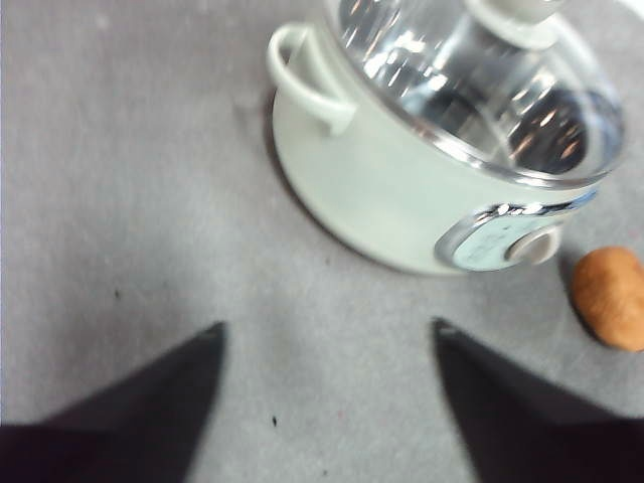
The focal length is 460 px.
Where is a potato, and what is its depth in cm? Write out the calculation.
Position in the image: (609, 276)
Opposite edges: (607, 247), (607, 343)
Size in pixels = 343 - 247 = 96 px
True size ≈ 8.3 cm
Depth = focal length · true size / size in pixels = 460 · 8.3 / 96 = 39.8 cm
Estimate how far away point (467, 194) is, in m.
0.265
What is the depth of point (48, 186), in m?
0.306
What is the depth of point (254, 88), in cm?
42.2
